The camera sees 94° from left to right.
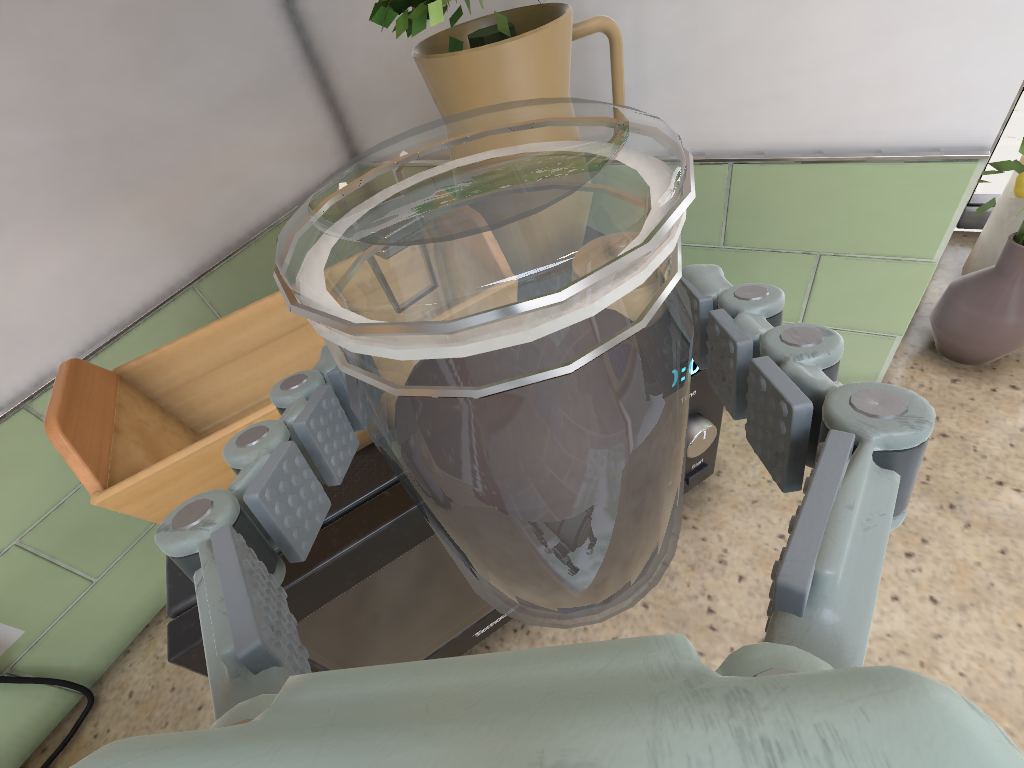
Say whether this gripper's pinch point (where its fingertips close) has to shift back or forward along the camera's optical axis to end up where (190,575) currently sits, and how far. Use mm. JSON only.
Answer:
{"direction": "back", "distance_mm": 56}

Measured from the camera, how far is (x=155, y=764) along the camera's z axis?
0.140ft

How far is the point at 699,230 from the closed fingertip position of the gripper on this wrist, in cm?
51.4

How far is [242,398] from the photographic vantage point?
0.429 metres

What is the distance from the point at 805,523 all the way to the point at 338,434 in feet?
0.362

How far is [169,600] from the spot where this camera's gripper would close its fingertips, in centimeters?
32.8

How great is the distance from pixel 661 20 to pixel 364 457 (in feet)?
1.597

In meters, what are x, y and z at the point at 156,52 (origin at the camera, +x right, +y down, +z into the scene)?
(-0.383, -0.358, 0.515)

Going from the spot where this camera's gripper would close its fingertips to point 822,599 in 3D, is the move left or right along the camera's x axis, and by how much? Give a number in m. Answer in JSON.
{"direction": "right", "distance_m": 0.037}

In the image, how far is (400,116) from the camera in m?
0.669

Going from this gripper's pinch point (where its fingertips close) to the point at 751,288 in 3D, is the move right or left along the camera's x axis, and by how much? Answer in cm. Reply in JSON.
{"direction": "right", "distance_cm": 5.8}

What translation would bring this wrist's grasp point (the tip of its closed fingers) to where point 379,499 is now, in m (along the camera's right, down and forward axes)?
(-0.097, 0.095, 0.194)

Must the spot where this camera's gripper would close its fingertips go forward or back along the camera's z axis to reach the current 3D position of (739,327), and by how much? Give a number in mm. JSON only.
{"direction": "back", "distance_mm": 41}

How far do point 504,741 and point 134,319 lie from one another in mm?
670

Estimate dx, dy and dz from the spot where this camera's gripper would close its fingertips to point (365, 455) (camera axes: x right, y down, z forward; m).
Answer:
(-0.116, 0.068, 0.223)

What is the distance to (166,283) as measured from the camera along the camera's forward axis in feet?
1.863

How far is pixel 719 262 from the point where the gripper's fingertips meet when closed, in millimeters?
532

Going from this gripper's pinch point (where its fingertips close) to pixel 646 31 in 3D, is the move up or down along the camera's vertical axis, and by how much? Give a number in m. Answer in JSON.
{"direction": "up", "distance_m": 0.333}

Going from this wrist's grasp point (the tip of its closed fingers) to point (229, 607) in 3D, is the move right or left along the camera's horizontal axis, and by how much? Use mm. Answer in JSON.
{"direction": "left", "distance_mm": 46}

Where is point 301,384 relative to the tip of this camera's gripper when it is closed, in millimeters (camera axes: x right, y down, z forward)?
(-60, 12, -17)
